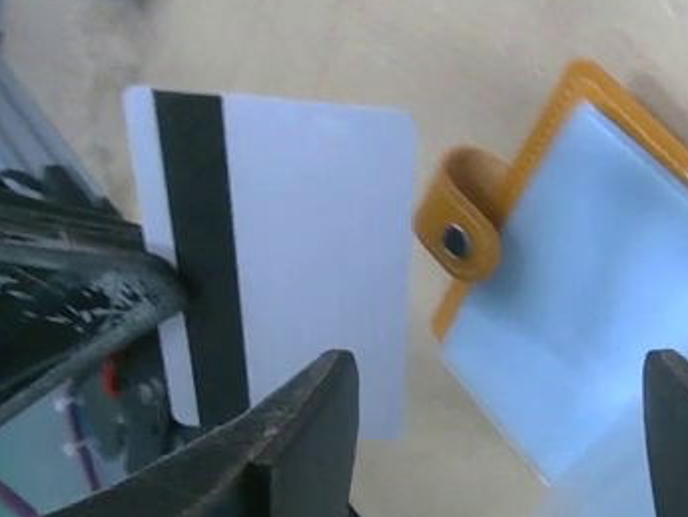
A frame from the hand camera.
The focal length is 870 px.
Which has the lower depth value, point <162, 182> or point <100, 56>? Answer: Point <162, 182>
Please give distance of point <322, 500> from point <252, 202>. Answer: 0.07 metres
Estimate the true distance between point <100, 56> and point <517, 114>. Answer: 0.32 metres
